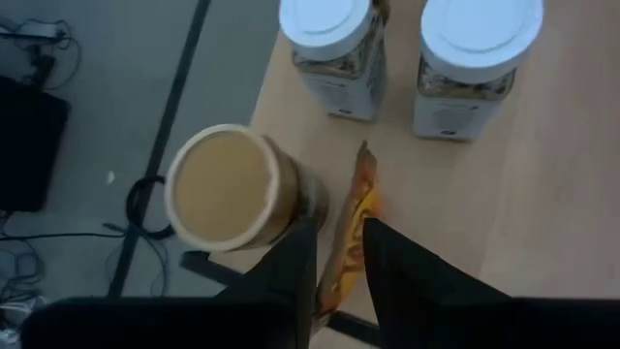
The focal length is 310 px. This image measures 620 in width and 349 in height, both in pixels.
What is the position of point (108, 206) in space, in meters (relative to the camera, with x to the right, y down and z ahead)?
(-0.879, 0.124, 1.339)

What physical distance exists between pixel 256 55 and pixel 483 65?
4.128 ft

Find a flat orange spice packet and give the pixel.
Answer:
[357,209]

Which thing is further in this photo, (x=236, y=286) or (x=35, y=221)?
(x=35, y=221)

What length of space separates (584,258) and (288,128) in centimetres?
30.5

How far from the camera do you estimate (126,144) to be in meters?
1.380

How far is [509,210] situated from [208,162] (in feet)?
1.013

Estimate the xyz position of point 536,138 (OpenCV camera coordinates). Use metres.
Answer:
(0.234, -0.042, 0.325)

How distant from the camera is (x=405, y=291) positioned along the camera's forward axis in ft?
0.226

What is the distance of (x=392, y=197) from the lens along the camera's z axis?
0.720ft

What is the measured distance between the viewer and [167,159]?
1.298 meters

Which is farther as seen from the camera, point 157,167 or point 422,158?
point 157,167

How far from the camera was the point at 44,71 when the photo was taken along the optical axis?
165.7 centimetres

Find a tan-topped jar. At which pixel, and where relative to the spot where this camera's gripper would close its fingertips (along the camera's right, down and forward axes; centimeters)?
(228, 189), offset (-4.7, -1.4, 2.9)

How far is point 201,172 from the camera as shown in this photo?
144mm

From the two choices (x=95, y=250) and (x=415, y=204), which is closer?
(x=415, y=204)

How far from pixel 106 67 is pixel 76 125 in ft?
1.040

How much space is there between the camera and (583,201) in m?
0.303

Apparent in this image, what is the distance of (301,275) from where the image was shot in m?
0.068
